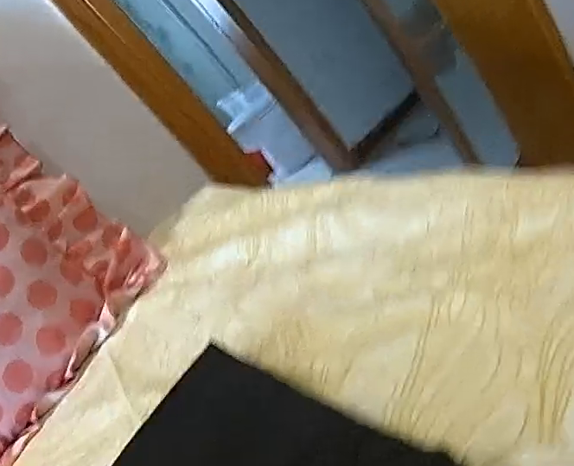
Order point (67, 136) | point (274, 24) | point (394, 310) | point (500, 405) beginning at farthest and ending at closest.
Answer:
point (274, 24)
point (67, 136)
point (394, 310)
point (500, 405)

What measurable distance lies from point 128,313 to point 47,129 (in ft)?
1.06

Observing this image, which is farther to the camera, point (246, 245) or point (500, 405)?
point (246, 245)

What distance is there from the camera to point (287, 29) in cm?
246.7

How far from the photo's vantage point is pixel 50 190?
513mm

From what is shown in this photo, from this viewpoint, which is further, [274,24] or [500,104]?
[274,24]

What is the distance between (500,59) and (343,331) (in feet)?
4.46

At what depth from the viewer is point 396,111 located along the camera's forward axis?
2829 millimetres

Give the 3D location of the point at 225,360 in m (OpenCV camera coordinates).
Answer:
(-0.030, 0.059, 0.246)

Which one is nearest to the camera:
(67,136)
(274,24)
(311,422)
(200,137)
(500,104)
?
(311,422)

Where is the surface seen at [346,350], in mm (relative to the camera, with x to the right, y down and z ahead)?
(24, 47, 211)

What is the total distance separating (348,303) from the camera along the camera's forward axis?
0.24 metres

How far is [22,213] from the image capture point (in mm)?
472

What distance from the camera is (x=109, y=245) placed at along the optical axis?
0.51 metres

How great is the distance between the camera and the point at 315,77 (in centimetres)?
256.1

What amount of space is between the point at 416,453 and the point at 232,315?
0.17 metres

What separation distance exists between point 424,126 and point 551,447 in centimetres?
259.1

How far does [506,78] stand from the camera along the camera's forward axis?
137.6 centimetres

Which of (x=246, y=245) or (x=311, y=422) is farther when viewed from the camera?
(x=246, y=245)

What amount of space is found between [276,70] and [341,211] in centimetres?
221.6

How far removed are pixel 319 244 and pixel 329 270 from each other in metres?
0.03

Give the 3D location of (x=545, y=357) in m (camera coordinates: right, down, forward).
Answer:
(0.079, 0.035, 0.145)

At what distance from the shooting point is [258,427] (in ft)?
0.66
